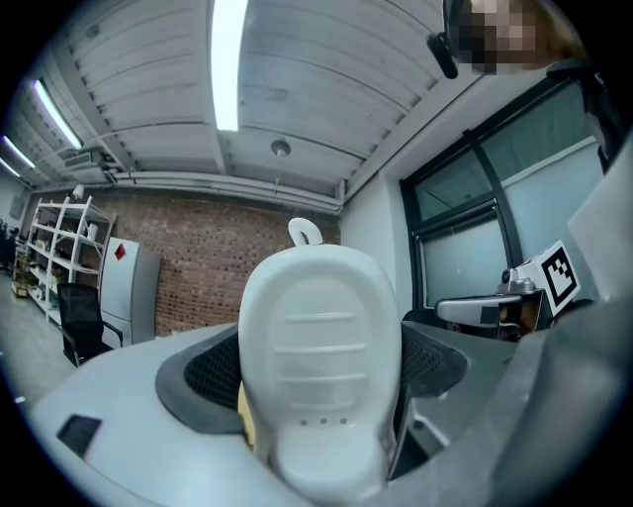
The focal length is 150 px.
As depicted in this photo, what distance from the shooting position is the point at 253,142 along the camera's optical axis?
1.419 m

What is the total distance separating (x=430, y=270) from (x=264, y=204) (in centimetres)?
222.4

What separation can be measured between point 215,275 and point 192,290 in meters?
0.358

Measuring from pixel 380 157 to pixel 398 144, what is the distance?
0.858 feet

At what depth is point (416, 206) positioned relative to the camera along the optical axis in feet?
4.973

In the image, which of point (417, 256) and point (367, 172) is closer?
point (417, 256)

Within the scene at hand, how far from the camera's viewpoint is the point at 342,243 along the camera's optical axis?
2.294 meters

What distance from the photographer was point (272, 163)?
177.5 centimetres

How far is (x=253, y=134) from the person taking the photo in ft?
4.315

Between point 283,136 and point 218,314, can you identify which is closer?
point 283,136

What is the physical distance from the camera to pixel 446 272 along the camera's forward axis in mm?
1073

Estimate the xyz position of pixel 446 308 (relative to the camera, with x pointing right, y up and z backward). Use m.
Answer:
(0.145, -0.063, -0.132)

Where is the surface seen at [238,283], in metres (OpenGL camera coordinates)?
(-1.009, -0.399, -1.749)

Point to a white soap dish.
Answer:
(318, 316)

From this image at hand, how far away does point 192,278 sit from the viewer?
1.543m

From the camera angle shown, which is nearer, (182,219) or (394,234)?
(394,234)

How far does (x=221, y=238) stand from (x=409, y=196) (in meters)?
2.405

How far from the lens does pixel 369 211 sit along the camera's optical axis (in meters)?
1.720
